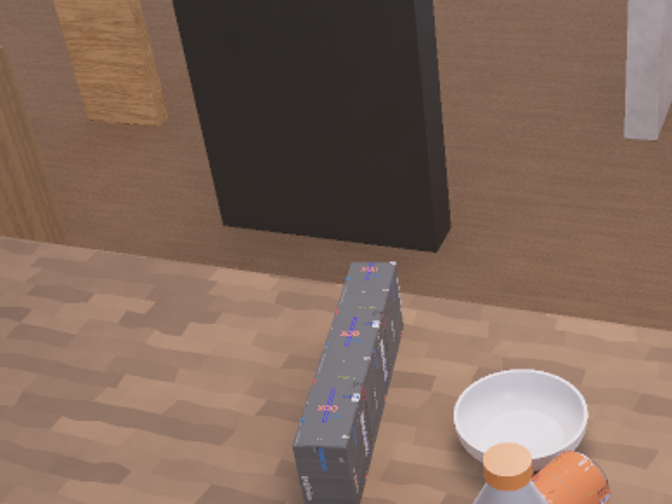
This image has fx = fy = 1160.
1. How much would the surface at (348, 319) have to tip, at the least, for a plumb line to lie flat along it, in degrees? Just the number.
90
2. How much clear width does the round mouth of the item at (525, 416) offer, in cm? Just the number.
10.7
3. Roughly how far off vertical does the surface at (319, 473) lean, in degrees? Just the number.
0
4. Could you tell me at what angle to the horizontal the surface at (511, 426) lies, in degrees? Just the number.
0
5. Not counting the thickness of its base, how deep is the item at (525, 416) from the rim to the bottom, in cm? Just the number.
3.0
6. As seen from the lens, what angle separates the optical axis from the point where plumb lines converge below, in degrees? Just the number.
56
